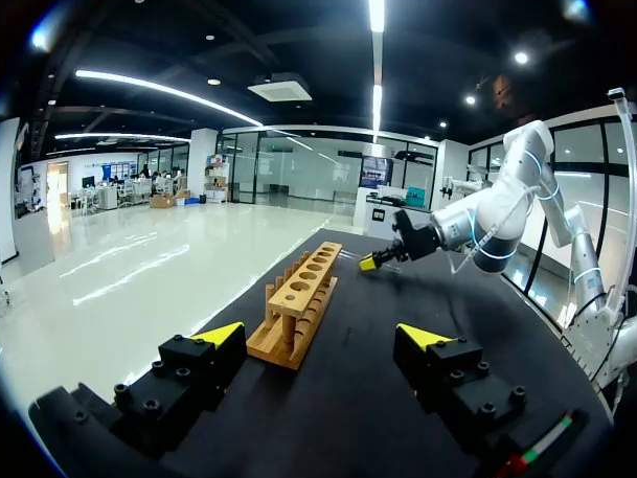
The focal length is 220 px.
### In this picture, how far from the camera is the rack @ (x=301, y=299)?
0.22 meters

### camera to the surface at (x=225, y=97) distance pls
3.80 meters

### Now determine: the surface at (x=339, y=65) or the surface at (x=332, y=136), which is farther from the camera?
the surface at (x=332, y=136)

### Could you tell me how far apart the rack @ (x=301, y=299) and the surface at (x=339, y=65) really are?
3.64 meters

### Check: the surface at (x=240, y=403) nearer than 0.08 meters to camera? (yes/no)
no

